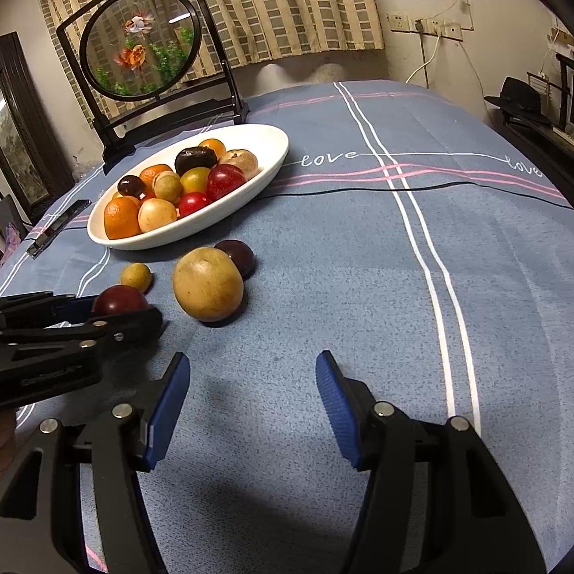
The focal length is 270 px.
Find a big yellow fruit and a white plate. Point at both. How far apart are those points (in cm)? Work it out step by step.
Big yellow fruit: at (208, 284), depth ≈ 14.9 cm
White plate: at (266, 142), depth ≈ 29.7 cm
Offset in the image plane ≈ 18.0 cm
Depth offset = 29.7 - 14.9 = 14.8 cm
Straight-line distance = √(offset in the image plane² + depth offset²) = √(18.0² + 14.8²) = 23.3 cm
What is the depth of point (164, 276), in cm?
21.4
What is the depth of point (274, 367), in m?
0.139
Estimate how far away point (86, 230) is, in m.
0.347
